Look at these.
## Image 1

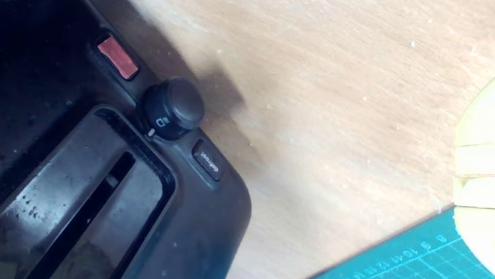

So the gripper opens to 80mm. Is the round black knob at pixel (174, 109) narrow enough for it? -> Yes.
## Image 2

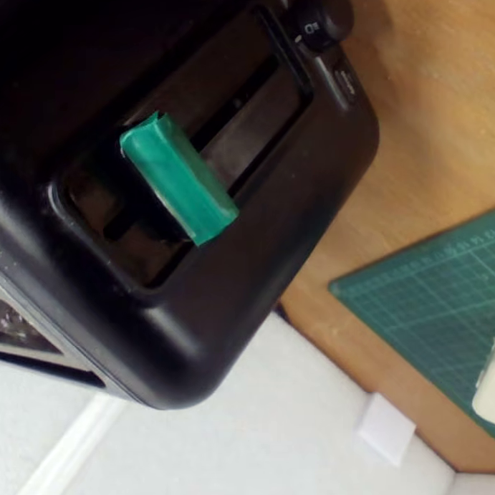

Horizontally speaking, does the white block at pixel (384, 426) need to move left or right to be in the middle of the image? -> left
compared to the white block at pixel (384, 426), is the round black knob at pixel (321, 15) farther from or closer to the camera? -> closer
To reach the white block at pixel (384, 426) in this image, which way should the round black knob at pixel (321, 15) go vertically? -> down
